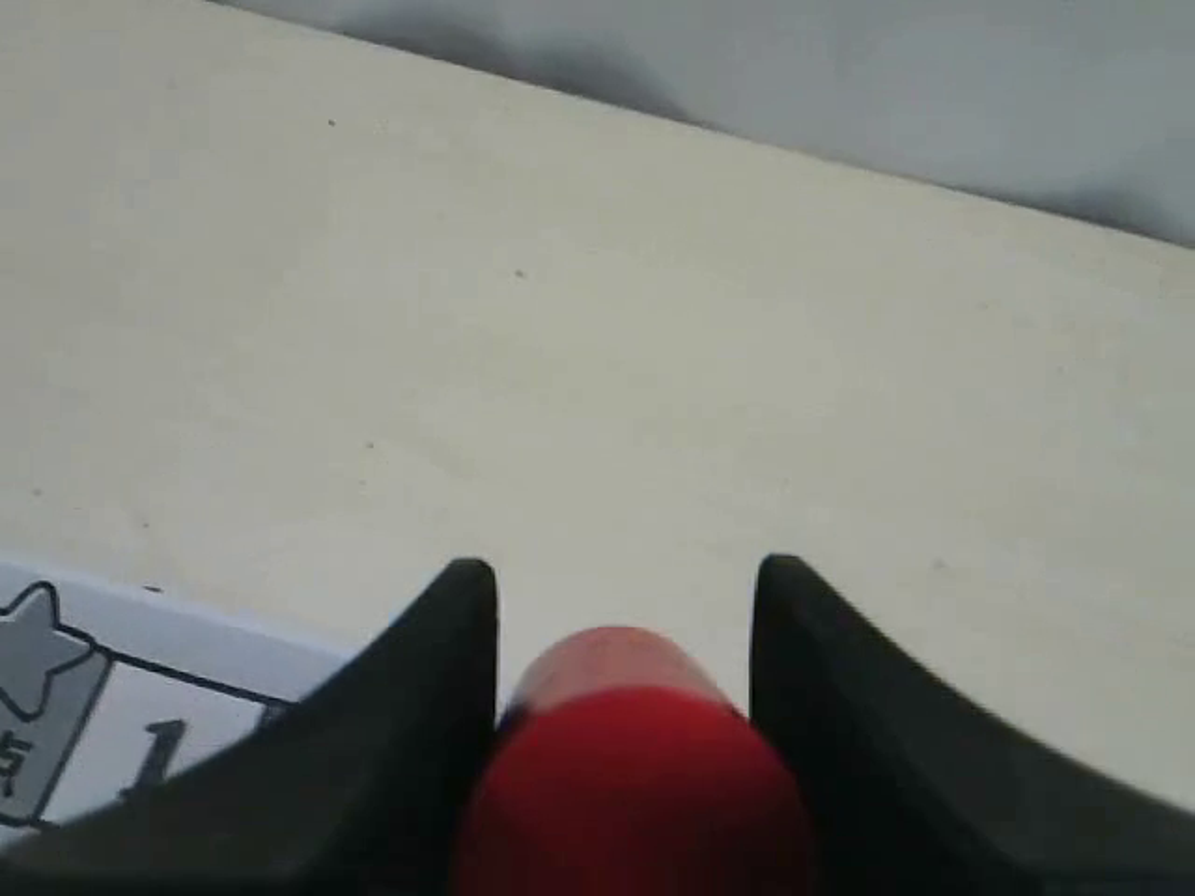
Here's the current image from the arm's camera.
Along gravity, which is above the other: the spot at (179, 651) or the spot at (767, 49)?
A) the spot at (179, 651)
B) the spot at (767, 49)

B) the spot at (767, 49)

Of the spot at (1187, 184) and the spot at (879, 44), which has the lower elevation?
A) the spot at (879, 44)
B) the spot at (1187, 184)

B) the spot at (1187, 184)

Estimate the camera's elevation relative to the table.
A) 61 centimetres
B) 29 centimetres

B) 29 centimetres

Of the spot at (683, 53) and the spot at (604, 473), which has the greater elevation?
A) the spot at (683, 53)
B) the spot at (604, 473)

A) the spot at (683, 53)

